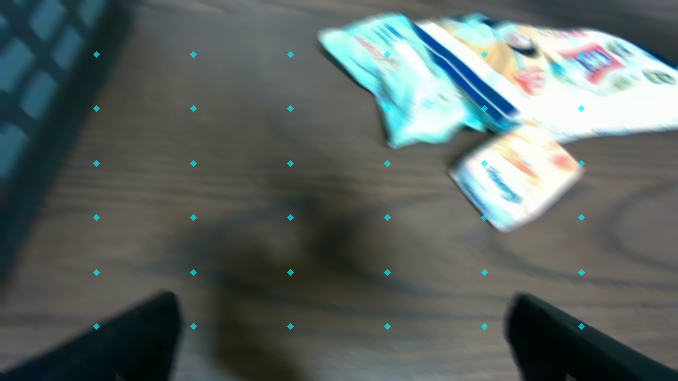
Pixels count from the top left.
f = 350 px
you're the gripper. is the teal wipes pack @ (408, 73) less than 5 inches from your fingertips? no
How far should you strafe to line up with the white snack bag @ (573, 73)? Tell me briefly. For the white snack bag @ (573, 73): 7.1 inches to the right.
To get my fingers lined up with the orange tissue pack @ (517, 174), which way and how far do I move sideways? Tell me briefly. Roughly 4.8 inches to the right.
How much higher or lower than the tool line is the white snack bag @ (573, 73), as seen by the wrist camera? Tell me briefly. Move 1.5 inches up.
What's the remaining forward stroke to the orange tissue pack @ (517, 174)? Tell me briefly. I'd say 5.7 inches.
